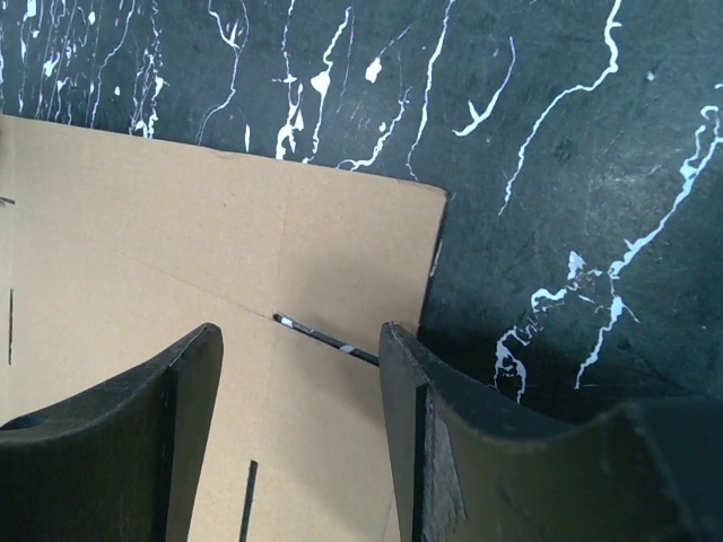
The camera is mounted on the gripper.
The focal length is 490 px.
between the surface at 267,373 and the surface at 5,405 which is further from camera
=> surface at 5,405
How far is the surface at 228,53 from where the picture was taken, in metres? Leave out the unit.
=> 0.191
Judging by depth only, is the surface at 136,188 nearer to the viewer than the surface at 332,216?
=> no
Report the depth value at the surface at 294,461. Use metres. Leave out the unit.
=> 0.181
